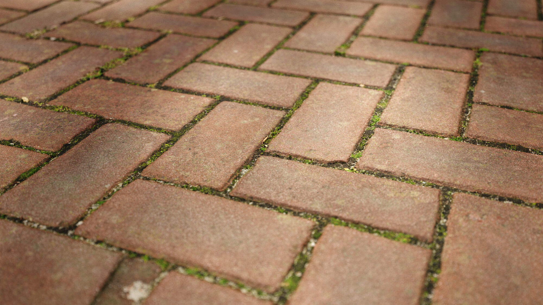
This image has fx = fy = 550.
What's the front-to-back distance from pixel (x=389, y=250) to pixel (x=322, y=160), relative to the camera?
10.7 cm

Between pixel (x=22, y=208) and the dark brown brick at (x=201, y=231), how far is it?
17.8 cm

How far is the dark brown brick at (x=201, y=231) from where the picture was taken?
50.0 cm

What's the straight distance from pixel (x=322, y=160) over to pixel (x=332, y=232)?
10.8 cm

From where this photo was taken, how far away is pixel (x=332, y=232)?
49.7 cm

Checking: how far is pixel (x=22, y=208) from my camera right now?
53.0 cm

